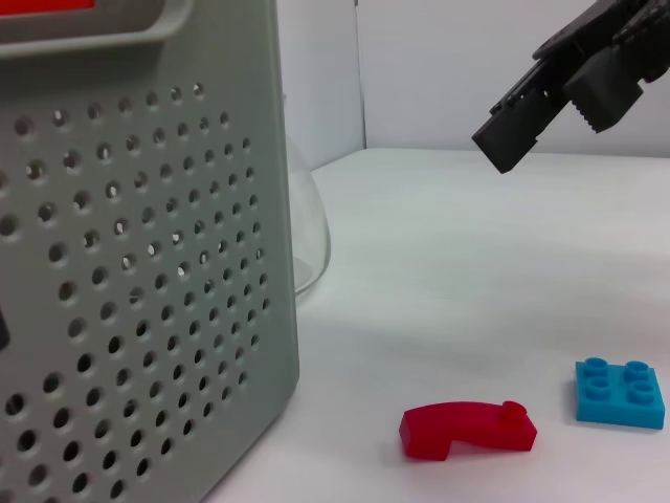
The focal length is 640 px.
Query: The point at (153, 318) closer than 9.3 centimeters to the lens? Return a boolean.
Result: False
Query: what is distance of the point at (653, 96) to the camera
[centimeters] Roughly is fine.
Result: Roughly 65 centimeters.
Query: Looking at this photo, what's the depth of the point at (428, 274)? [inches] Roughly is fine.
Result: Roughly 16 inches.
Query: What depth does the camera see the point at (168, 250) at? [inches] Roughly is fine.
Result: Roughly 7 inches.
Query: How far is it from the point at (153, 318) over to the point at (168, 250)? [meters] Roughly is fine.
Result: Roughly 0.02 meters.
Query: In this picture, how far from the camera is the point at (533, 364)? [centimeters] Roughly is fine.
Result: Roughly 30 centimeters.
